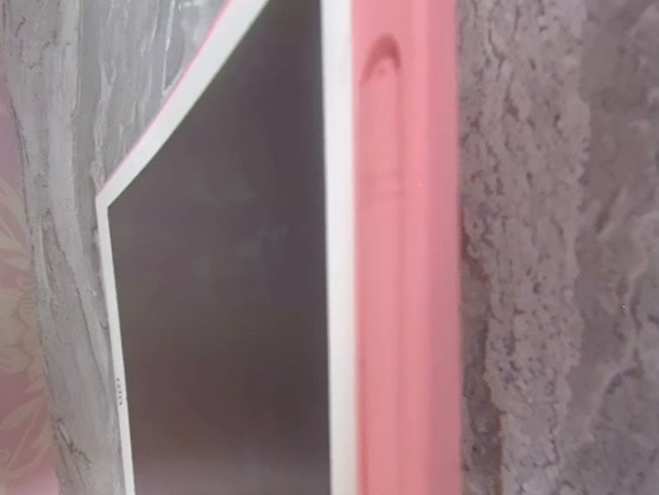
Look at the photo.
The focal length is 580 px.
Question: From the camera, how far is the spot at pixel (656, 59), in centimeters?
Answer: 10.6 centimeters

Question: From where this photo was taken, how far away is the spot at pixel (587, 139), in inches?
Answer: 4.6 inches

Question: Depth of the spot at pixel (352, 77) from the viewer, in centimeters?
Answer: 6.4 centimeters

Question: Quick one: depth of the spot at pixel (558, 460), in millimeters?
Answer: 123 millimeters

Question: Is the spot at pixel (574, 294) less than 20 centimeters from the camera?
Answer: yep

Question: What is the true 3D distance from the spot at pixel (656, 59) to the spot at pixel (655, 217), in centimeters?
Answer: 2.6 centimeters

